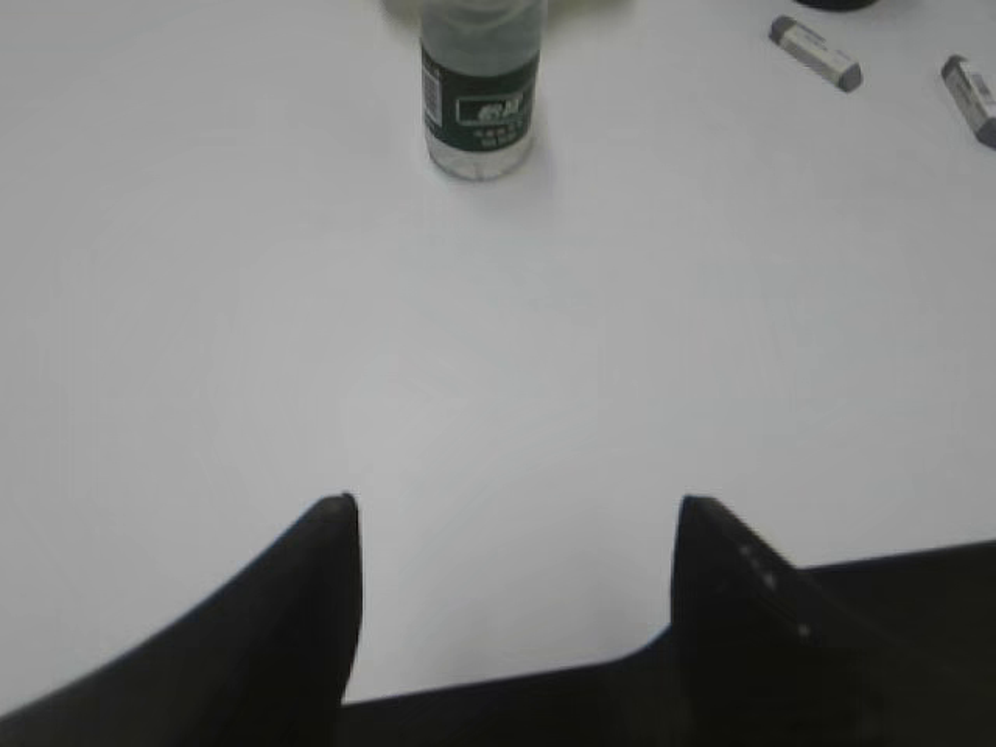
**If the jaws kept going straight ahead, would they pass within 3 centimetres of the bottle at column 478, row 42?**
No

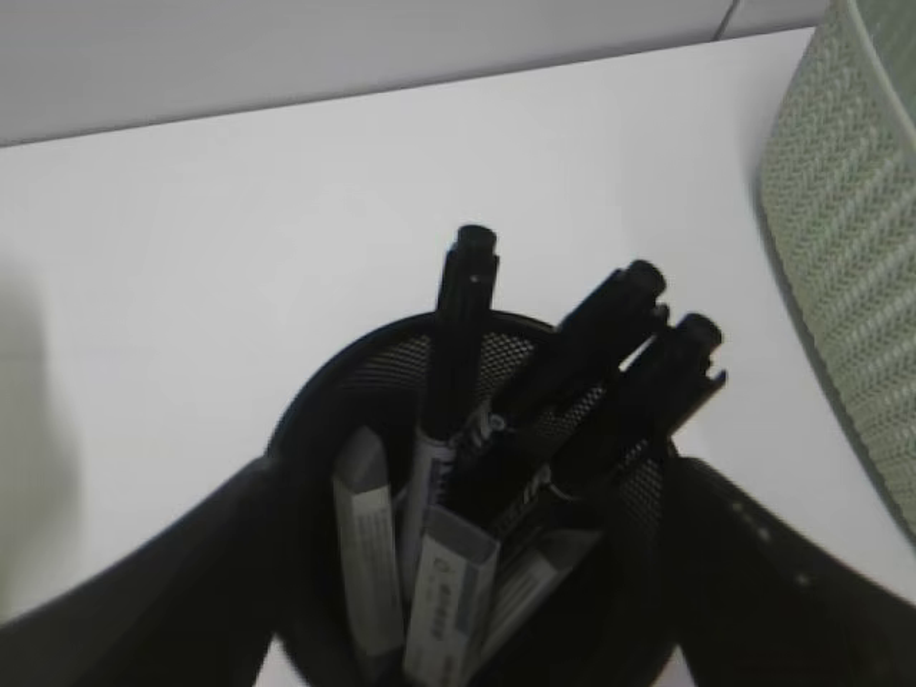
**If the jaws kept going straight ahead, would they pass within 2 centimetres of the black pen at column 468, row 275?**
No

